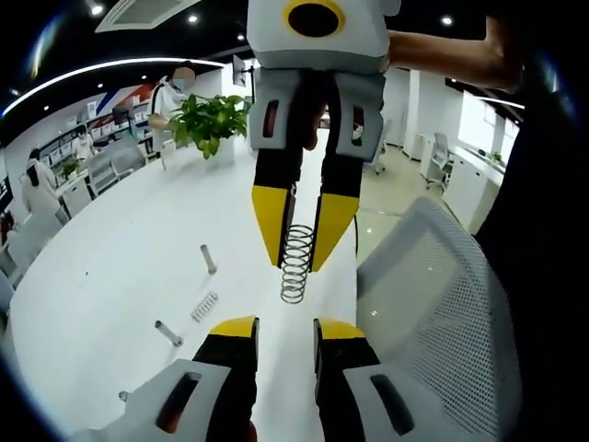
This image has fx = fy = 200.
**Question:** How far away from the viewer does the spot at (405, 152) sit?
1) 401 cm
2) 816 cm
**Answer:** 1

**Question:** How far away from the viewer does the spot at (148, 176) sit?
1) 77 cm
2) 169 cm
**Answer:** 1

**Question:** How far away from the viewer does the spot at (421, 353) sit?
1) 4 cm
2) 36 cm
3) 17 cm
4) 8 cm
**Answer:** 3

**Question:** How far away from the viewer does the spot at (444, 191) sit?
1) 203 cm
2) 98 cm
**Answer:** 1

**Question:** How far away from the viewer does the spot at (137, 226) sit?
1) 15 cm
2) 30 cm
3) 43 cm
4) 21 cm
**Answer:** 3

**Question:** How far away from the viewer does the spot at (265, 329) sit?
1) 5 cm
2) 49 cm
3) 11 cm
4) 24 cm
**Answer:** 4

